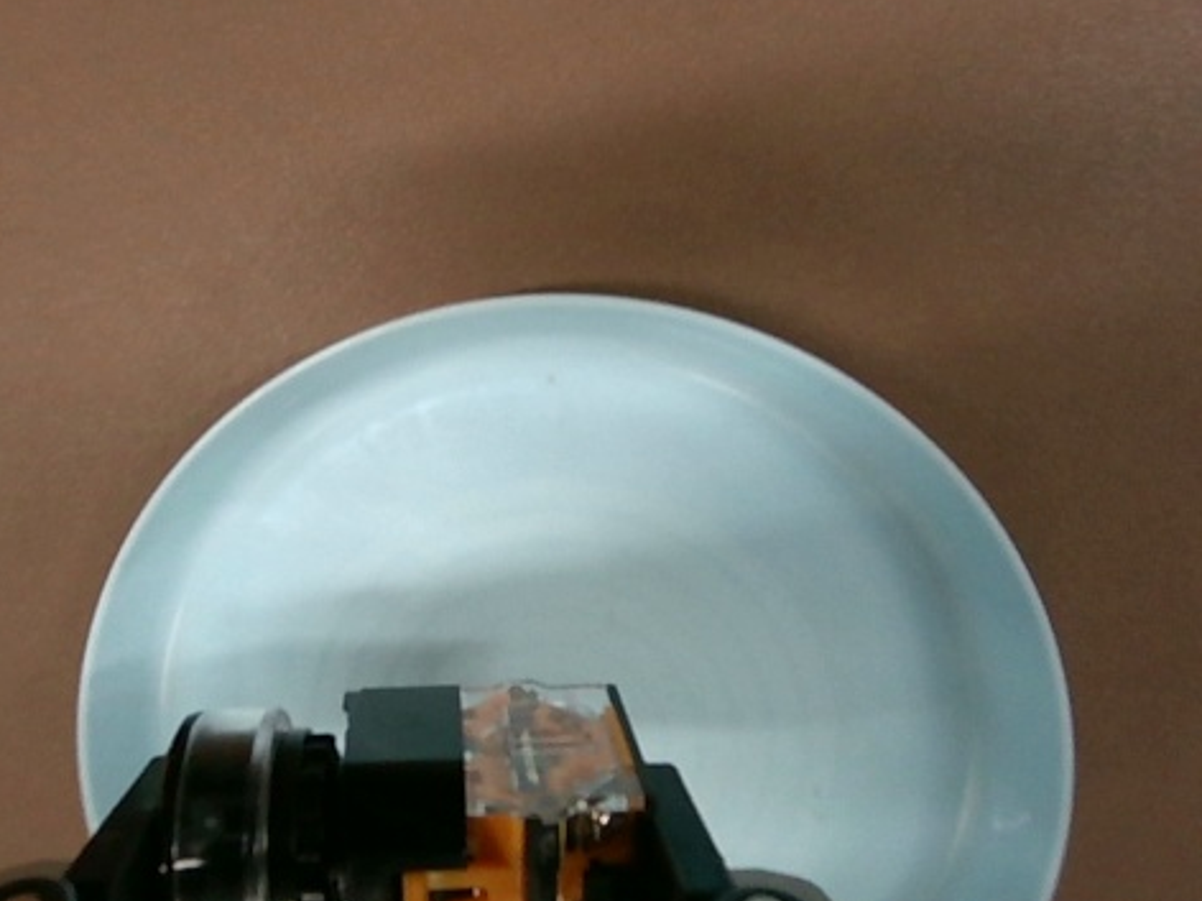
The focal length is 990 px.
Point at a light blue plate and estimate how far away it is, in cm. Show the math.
Pixel: (555, 488)
Edges: (137, 526), (1060, 669)
Apparent span = √((1060 − 137)² + (669 − 526)²) = 934 px
True span ≈ 16.7 cm
Distance from the camera = focal length × true span ÷ apparent span = 990 × 16.7 ÷ 934 = 17.7 cm
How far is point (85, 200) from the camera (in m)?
0.191
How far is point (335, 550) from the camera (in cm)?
19.4
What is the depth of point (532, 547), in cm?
19.1
